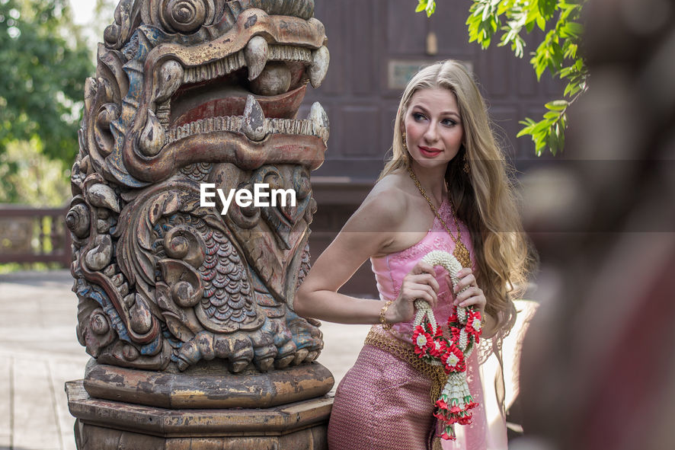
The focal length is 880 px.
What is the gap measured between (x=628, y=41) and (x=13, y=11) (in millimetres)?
16533

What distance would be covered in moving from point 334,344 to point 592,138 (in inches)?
258

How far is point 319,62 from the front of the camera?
7.96 ft

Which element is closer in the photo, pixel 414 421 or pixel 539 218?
pixel 539 218

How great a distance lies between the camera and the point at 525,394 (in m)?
0.31

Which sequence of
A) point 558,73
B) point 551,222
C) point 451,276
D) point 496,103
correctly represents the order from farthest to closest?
point 496,103, point 558,73, point 451,276, point 551,222

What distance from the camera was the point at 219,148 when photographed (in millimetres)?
2258

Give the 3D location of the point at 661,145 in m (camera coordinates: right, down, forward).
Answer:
(0.10, -0.03, 0.28)

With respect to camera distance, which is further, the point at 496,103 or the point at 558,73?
the point at 496,103

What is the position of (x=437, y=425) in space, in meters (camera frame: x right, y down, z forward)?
(0.26, 0.51, 2.28)

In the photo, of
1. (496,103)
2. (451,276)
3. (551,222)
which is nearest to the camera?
(551,222)

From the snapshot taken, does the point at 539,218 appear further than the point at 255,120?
No

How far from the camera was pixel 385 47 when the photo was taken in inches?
341

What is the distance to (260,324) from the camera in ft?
7.55

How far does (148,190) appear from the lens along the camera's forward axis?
7.45 ft

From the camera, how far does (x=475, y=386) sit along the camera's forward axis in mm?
2448

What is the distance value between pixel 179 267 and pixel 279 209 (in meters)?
0.31

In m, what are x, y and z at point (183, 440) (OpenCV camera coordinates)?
(-0.37, 0.52, 2.15)

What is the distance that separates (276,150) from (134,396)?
2.36 ft

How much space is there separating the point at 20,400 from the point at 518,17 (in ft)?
11.2

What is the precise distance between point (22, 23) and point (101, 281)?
46.9 feet

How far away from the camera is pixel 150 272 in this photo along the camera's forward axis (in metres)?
2.26

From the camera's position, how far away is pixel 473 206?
95.2 inches
